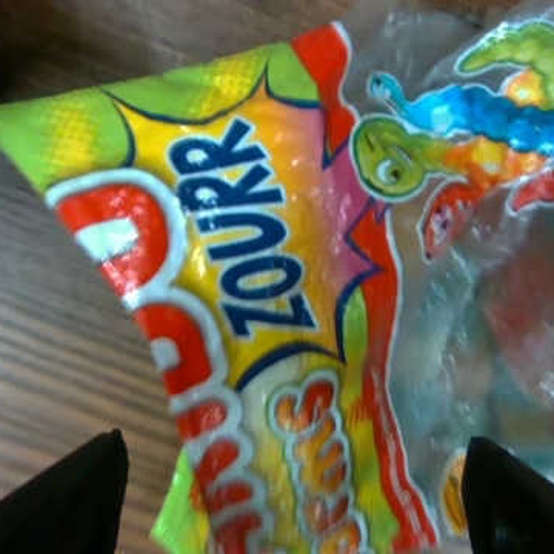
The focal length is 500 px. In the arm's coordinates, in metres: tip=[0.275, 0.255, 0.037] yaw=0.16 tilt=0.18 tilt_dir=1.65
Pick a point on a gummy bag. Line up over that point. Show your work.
Gummy bag: pixel (388, 208)
Where the gripper would land: (292, 458)
Gap right in the picture ≈ 0.019 m
Gap up in the picture ≈ 0.047 m
Picture right, in the arm's axes = (cos(yaw), sin(yaw)) = (cos(0.16), sin(0.16)) = (0.987, 0.159)
Picture up, in the arm's axes = (-sin(yaw), cos(yaw)) = (-0.159, 0.987)
Move = gap right · picture right + gap up · picture up = 0.019 · (0.987, 0.159) + 0.047 · (-0.159, 0.987) = (0.011, 0.049) m
Target = tip + move = (0.275, 0.255) + (0.011, 0.049) = (0.286, 0.304) m
Length of the move = √(0.011² + 0.049²) = 0.050 m
Already lined up (within 0.02 m)? 0.050 ≥ 0.02, so no
